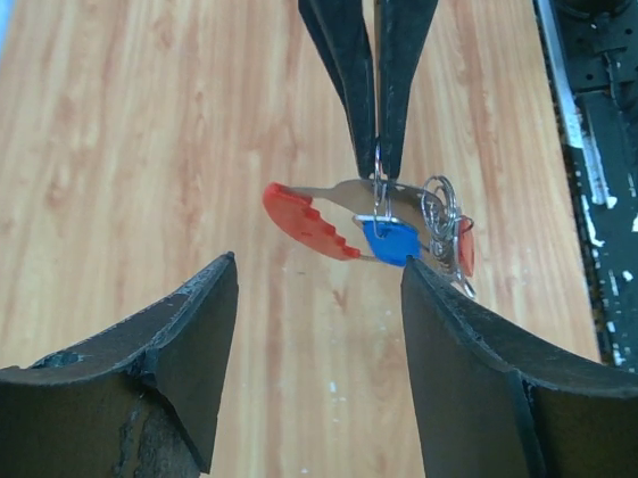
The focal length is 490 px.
Prompt: When passing the blue key at (394, 245) over to the red clip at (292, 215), does the object travel leftward in the photo?
A: no B: yes
Response: B

Prompt: From the camera's view, which side of the blue key at (394, 245) should I push, left or right, to slide it away from the red clip?
A: left B: right
Response: A

